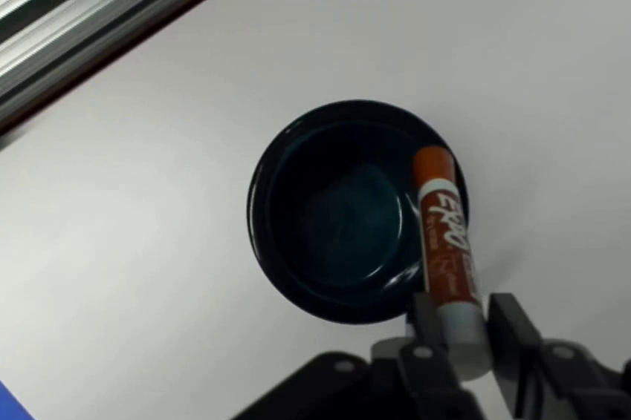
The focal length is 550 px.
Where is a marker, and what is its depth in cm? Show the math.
Location: (448, 237)
Edge pixels: (423, 267), (471, 258)
Size in the image = sqrt((471 - 423)**2 + (267 - 258)**2) = 49 px
True size ~ 1.7 cm
Depth = focal length * true size / size in the image = 550 * 1.7 / 49 = 19.1 cm
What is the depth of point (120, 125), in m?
0.322
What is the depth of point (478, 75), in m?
0.356
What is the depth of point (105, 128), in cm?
32.1
